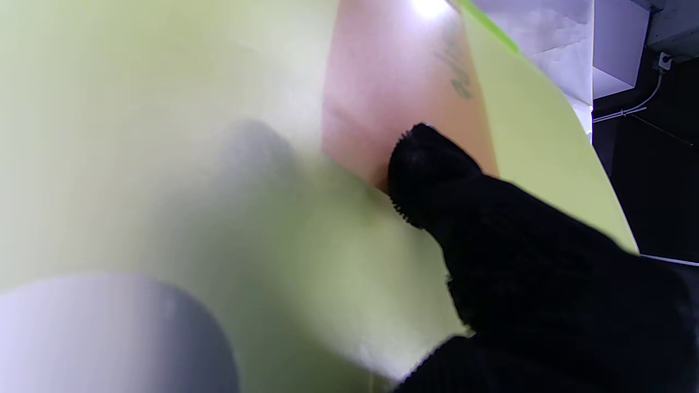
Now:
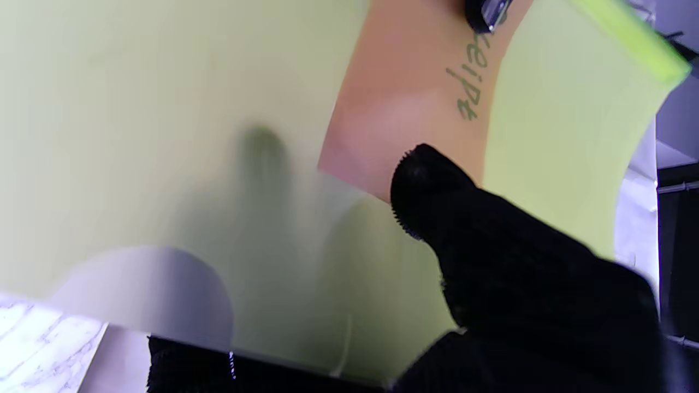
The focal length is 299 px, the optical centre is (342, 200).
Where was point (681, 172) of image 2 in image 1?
[620, 100]
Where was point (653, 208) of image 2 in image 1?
[588, 132]
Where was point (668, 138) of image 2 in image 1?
[609, 67]
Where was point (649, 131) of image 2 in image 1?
[586, 58]
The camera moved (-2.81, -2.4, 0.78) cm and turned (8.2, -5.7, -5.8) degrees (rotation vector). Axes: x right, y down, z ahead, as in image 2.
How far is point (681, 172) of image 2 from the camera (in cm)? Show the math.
Match in image 1: (620, 100)
Lens distortion: too large to triangulate
Estimated depth ≈ 170.5 cm
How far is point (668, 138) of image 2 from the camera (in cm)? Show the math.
Match in image 1: (609, 67)
Lens distortion: too large to triangulate
Estimated depth ≈ 155.0 cm
